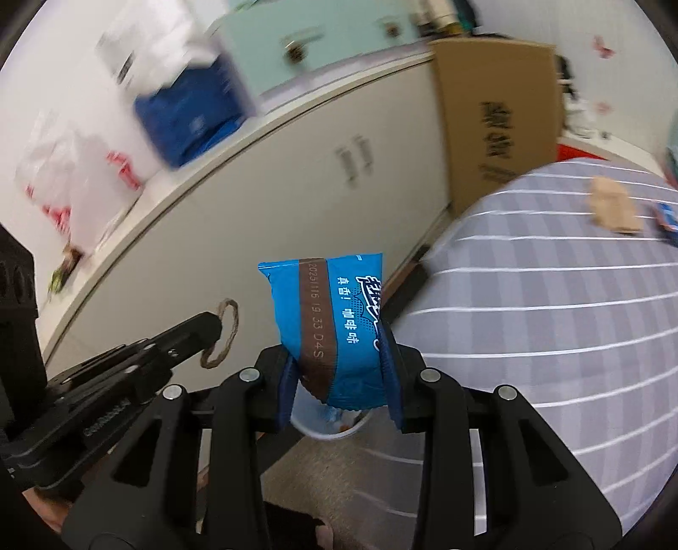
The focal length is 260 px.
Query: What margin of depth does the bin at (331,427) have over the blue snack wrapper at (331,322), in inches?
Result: 23.6
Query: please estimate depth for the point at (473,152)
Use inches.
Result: 34.0
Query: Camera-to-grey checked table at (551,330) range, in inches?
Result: 5.0
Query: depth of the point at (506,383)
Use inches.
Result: 4.7
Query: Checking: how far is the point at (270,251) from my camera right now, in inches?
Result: 22.9
